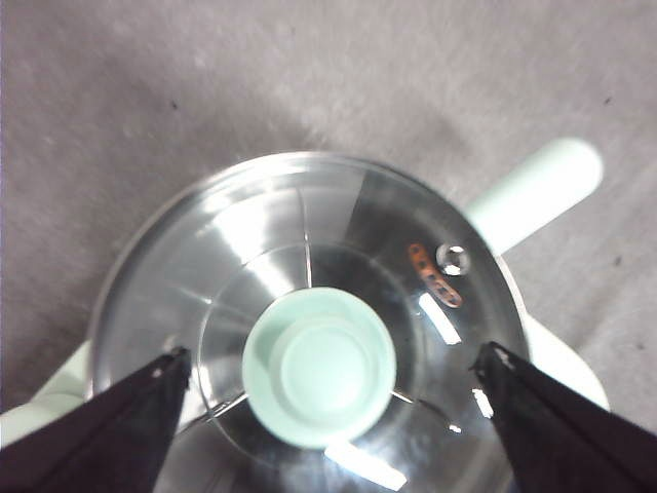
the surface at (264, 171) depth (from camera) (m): 0.18
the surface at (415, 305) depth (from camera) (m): 0.19
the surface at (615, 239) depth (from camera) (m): 0.34
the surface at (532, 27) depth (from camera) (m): 0.37
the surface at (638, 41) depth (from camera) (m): 0.37
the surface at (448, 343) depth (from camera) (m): 0.18
